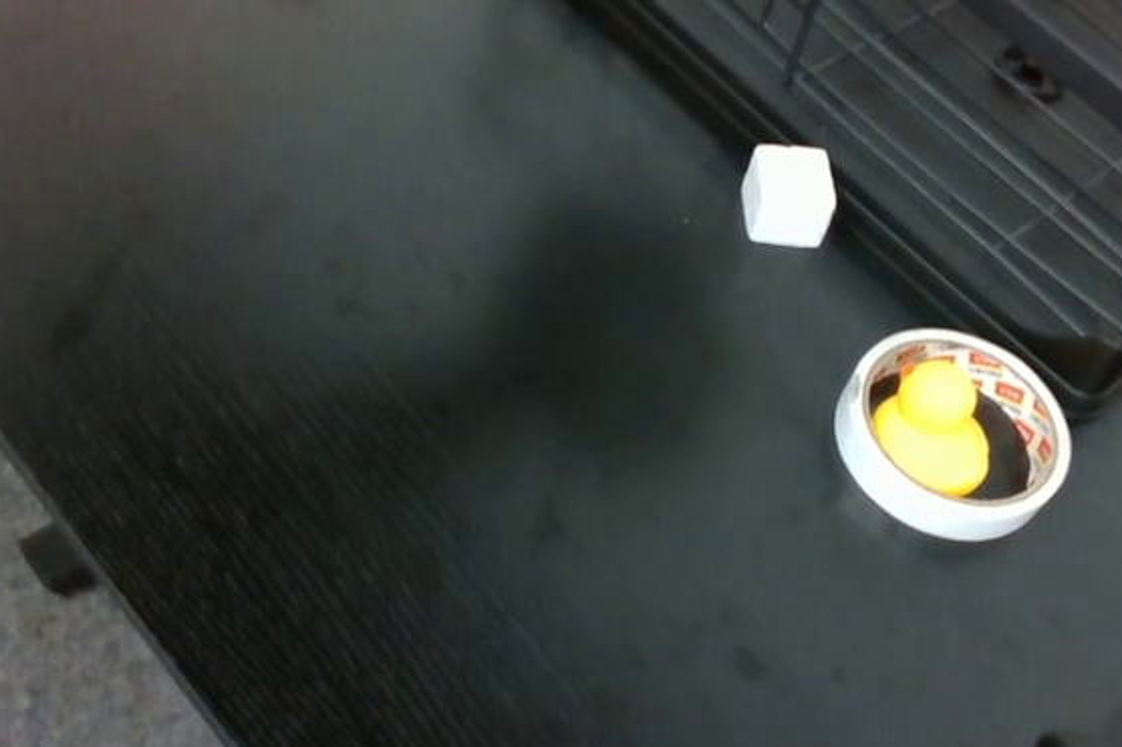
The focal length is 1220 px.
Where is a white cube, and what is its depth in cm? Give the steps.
Pixel: (788, 196)
Edge pixels: (786, 247), (792, 146)
Size in pixels = √((792 - 786)² + (247 - 146)²) = 101 px
Real size ≈ 4.5 cm
Depth = focal length · real size / size in pixels = 1220 · 4.5 / 101 = 54.4 cm
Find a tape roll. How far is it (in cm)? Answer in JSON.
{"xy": [917, 504], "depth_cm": 49.5}
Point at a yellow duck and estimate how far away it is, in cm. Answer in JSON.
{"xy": [931, 429], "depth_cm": 49.7}
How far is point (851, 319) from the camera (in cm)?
55.8
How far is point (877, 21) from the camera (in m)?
0.66
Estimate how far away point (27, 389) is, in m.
0.45
